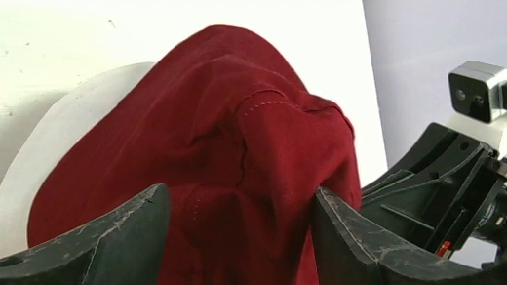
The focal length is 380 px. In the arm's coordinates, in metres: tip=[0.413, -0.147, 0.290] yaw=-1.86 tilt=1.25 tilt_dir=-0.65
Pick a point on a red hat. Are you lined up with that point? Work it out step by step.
Red hat: at (221, 123)
Where the gripper would land if lowered straight down: (238, 194)
Offset right in the picture ~ -0.006 m
Offset up in the picture ~ 0.027 m
Picture right, in the arm's axes = (cos(yaw), sin(yaw)) = (cos(-1.86), sin(-1.86)) = (-0.285, -0.958)
Picture up, in the arm's axes = (-sin(yaw), cos(yaw)) = (0.958, -0.285)
Move = offset right * picture right + offset up * picture up = -0.006 * (-0.285, -0.958) + 0.027 * (0.958, -0.285) = (0.028, -0.002) m
New position = tip + move = (0.413, -0.147) + (0.028, -0.002) = (0.441, -0.149) m
Distance to move = sqrt(0.028**2 + (-0.002)**2) = 0.028 m
Lined up (within 0.02 m)? 0.028 >= 0.02, so no
